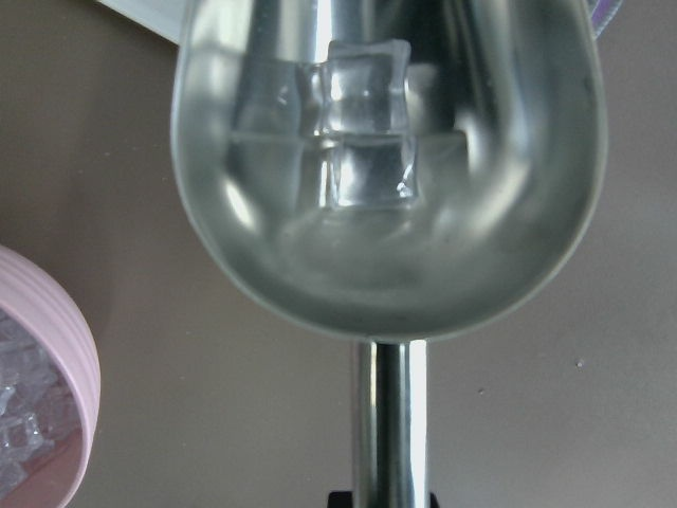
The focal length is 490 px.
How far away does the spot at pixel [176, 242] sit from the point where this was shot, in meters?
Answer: Roughly 0.320 m.
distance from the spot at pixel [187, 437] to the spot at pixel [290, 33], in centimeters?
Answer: Roughly 33.9 cm.
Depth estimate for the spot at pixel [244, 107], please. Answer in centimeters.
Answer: Roughly 13.6 cm.
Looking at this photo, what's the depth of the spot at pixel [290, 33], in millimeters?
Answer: Roughly 130 mm.
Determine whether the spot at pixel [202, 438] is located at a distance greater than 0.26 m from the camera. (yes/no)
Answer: Yes.
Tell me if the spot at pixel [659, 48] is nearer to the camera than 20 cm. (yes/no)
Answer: No.
